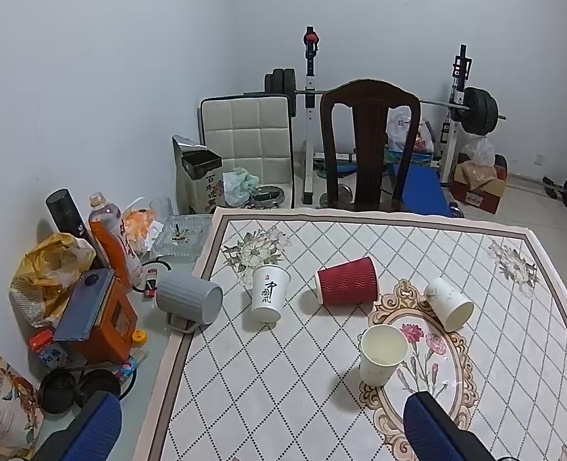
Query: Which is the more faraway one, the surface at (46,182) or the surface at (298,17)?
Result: surface at (298,17)
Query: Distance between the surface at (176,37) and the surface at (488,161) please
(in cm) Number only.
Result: 205
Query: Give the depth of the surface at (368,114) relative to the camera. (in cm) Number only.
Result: 132
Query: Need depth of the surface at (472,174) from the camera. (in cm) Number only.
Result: 209
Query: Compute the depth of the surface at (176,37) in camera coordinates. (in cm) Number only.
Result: 116
